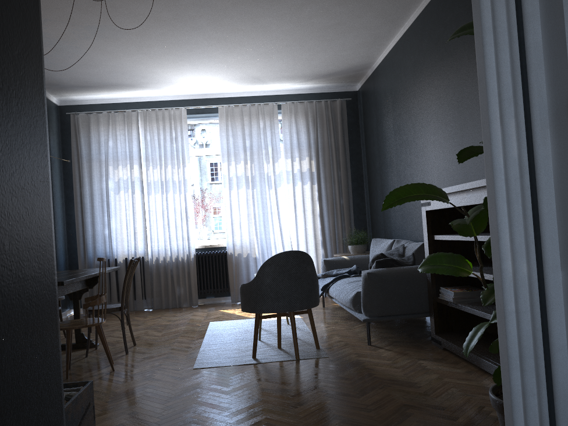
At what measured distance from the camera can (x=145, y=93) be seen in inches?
283

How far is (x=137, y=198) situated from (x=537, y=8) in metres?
6.88

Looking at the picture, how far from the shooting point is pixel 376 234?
709 centimetres

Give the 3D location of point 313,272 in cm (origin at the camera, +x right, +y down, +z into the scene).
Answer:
(23, 45, 395)

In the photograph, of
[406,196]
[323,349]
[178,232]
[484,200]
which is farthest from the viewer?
[178,232]

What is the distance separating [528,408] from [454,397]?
2240mm

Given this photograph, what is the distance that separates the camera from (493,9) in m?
0.75

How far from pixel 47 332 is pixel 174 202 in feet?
18.1

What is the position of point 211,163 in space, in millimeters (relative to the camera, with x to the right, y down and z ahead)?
(-1072, -727, 7629)

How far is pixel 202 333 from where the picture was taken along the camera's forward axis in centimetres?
512

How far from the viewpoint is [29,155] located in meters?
1.65

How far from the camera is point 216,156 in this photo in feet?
25.1

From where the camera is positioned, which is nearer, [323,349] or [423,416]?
[423,416]

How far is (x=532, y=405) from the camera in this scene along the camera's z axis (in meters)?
0.73

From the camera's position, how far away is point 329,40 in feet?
18.6

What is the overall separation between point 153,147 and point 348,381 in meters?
4.94

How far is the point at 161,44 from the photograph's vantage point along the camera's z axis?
5424 mm

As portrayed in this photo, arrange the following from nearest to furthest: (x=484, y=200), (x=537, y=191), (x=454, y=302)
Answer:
1. (x=537, y=191)
2. (x=484, y=200)
3. (x=454, y=302)

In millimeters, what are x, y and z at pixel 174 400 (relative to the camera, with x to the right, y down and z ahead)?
(-652, 1112, 3048)

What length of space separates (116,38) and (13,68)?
12.9 feet

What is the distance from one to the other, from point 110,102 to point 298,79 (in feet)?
8.82

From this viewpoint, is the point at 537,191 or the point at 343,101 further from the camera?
the point at 343,101

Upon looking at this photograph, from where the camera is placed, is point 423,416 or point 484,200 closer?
point 484,200
